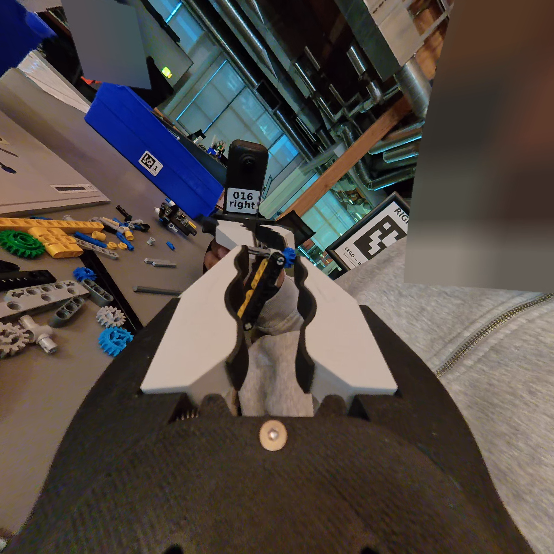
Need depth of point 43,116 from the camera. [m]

Close to 0.324 m.

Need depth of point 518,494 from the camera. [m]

Close to 0.120 m.

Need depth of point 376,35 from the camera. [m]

Close to 2.067 m.

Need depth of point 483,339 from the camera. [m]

Close to 0.184 m.

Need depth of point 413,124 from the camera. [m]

Close to 2.378 m.

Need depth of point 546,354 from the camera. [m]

Close to 0.153 m.

